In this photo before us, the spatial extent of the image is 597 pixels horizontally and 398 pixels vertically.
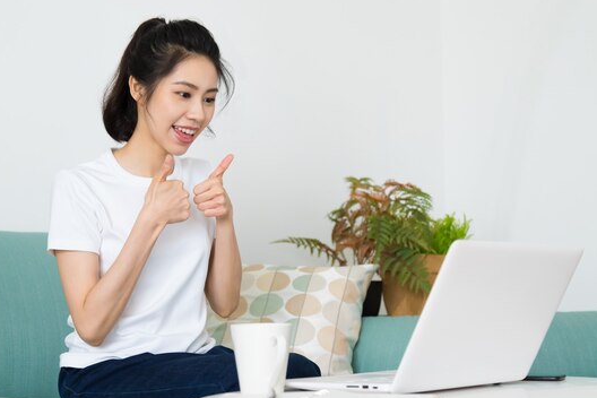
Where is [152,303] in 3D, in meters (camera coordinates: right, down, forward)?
(-0.28, 0.20, 1.72)

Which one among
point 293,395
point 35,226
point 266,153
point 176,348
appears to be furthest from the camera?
point 266,153

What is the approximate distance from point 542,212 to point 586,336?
857 mm

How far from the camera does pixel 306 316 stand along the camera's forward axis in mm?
2218

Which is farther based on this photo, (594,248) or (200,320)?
(594,248)

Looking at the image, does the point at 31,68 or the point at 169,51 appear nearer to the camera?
the point at 169,51

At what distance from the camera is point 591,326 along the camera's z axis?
2351mm

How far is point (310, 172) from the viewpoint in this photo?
10.1 feet

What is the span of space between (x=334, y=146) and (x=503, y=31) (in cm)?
78

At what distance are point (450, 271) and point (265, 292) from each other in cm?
126

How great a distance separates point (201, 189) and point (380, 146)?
1.73 meters

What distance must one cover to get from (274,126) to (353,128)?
359mm

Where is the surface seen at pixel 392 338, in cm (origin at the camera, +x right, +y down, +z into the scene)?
(23, 34, 222)

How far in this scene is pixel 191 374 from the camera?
1367 mm

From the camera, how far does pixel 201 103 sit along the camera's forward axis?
180 cm

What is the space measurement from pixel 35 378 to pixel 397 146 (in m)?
1.78

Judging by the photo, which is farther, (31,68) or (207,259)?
(31,68)

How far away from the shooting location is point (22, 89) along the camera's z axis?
95.5 inches

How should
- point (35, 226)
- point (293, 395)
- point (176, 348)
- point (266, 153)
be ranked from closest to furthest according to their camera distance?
point (293, 395), point (176, 348), point (35, 226), point (266, 153)

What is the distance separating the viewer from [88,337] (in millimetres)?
1593

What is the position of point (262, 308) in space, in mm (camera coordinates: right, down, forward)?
(-88, 268, 2234)

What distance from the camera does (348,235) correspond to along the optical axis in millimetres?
2705

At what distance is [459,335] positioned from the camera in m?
1.12
